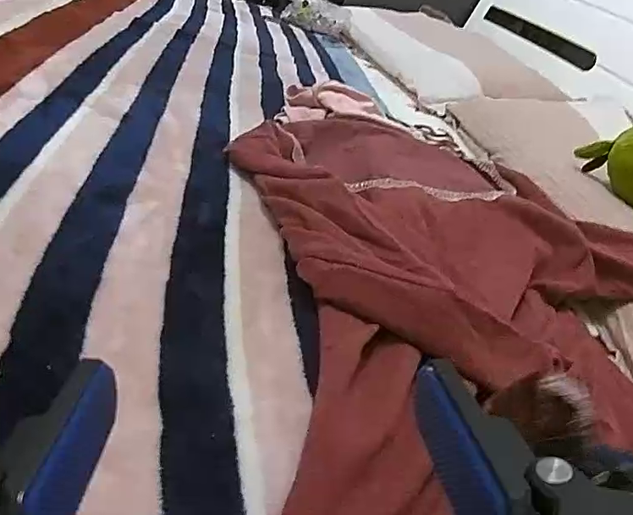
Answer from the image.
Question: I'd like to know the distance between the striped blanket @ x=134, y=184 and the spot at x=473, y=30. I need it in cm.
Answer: It comes to 150.0 cm.

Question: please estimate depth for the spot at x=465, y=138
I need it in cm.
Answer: Its depth is about 85.4 cm.

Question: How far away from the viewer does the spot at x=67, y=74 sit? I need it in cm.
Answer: It's roughly 44.8 cm from the lens.

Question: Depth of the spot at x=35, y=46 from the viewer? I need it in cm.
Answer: 47.4 cm.

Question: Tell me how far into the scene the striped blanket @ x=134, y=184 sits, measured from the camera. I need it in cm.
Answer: Estimated at 33.4 cm.

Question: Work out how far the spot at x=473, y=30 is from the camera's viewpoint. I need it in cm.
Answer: Roughly 151.0 cm.

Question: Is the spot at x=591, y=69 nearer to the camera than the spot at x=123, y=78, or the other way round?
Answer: The spot at x=123, y=78 is closer to the camera.

